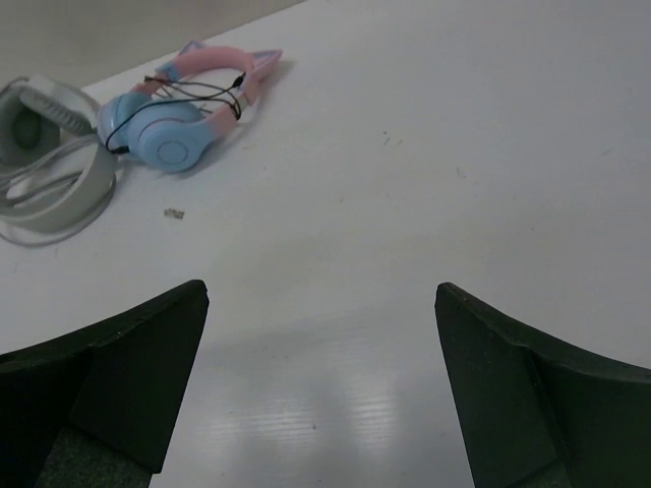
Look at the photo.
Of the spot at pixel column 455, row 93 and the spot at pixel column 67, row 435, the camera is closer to the spot at pixel column 67, row 435.
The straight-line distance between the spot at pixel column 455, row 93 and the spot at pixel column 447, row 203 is 0.135 metres.
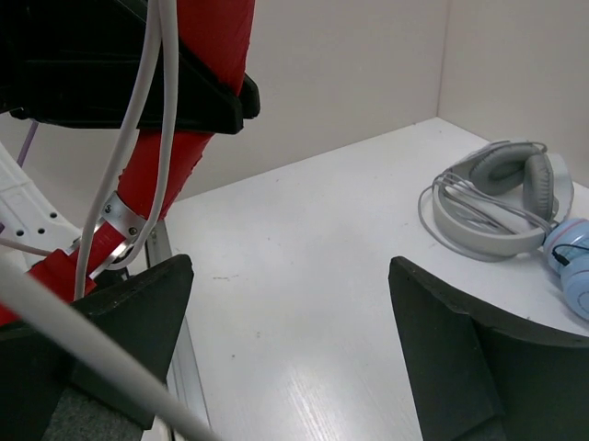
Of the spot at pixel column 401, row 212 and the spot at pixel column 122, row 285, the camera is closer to the spot at pixel column 122, row 285.
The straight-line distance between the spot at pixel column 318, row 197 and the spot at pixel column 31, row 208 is 0.448 metres.
